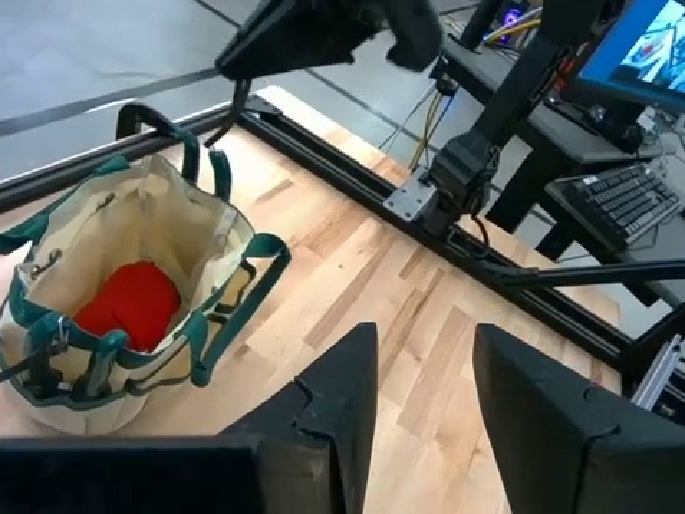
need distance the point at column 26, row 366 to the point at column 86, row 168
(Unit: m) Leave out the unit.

0.443

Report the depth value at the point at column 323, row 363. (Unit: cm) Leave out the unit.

8.1

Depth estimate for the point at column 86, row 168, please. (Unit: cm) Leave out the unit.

68.8

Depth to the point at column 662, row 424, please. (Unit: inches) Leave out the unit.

2.3

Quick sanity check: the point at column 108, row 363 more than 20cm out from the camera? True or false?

True

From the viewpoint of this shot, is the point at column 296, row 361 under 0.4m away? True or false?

False

